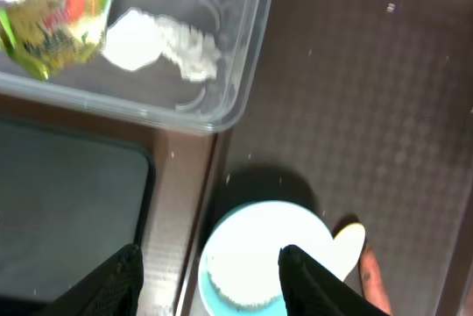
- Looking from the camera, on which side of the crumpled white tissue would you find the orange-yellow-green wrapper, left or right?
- Left.
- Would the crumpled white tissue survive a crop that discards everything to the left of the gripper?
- No.
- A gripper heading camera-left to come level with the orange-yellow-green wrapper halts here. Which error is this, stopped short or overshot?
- Stopped short.
